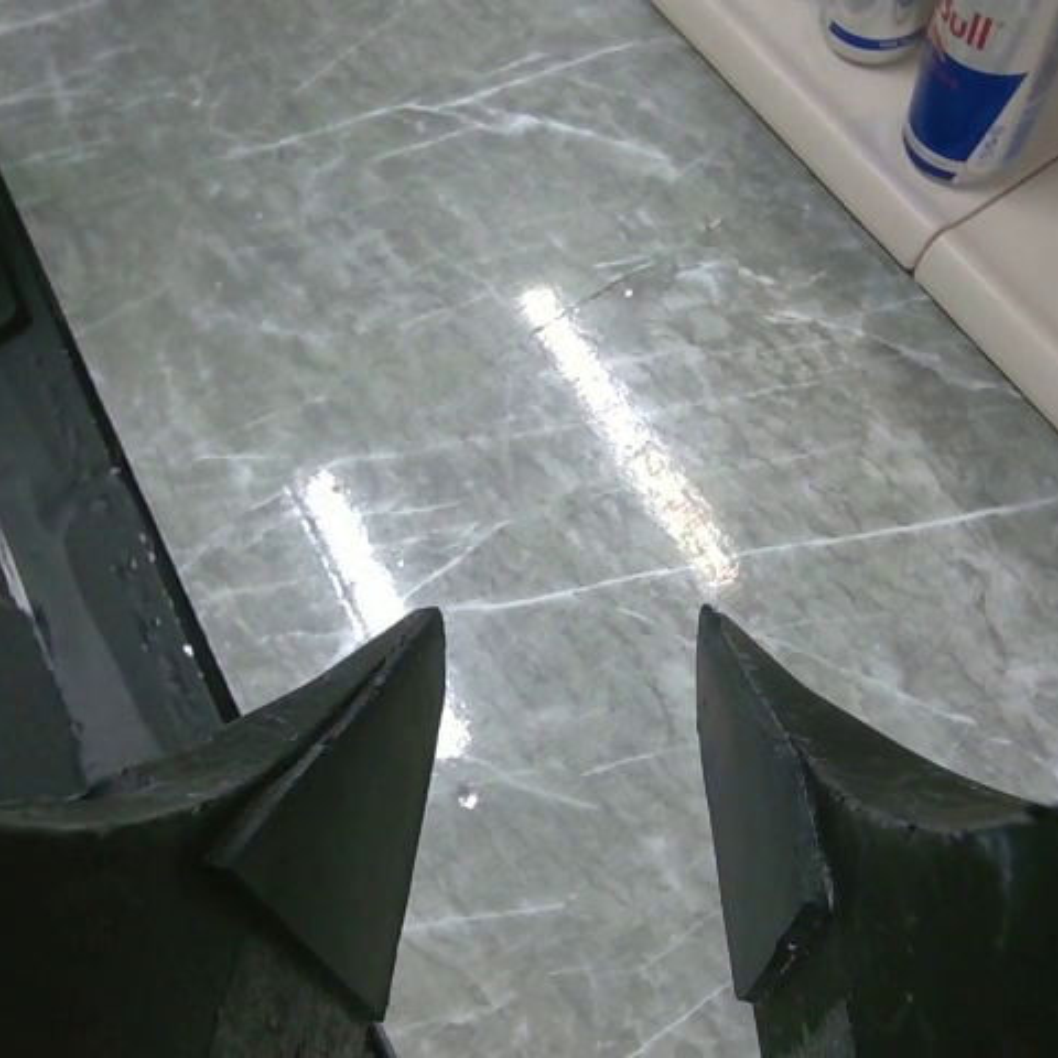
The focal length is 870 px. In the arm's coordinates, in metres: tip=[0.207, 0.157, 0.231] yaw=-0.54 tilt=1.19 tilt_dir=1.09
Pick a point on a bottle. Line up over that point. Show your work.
Bottle: at (992, 56)
Where the gripper would land: (658, 731)
Offset right in the image ~ 0.136 m
Offset up in the image ~ 0.236 m
Image right, in the arm's axes = (cos(yaw), sin(yaw)) = (cos(-0.54), sin(-0.54)) = (0.858, -0.514)
Image up, in the arm's axes = (-sin(yaw), cos(yaw)) = (0.514, 0.858)
Move = offset right * image right + offset up * image up = 0.136 * (0.858, -0.514) + 0.236 * (0.514, 0.858) = (0.238, 0.133) m
New position = tip + move = (0.207, 0.157) + (0.238, 0.133) = (0.445, 0.290) m
Length of the move = sqrt(0.238**2 + 0.133**2) = 0.273 m
Lined up already (within 0.02 m)? 0.273 >= 0.02, so no
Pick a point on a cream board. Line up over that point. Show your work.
Cream board: at (836, 111)
Where the gripper would land: (658, 731)
Offset right in the image ~ 0.090 m
Offset up in the image ~ 0.281 m
Image right, in the arm's axes = (cos(yaw), sin(yaw)) = (cos(-0.54), sin(-0.54)) = (0.858, -0.514)
Image up, in the arm's axes = (-sin(yaw), cos(yaw)) = (0.514, 0.858)
Move = offset right * image right + offset up * image up = 0.090 * (0.858, -0.514) + 0.281 * (0.514, 0.858) = (0.222, 0.195) m
New position = tip + move = (0.207, 0.157) + (0.222, 0.195) = (0.429, 0.352) m
Length of the move = sqrt(0.222**2 + 0.195**2) = 0.295 m
Lined up already (within 0.02 m)? 0.295 >= 0.02, so no
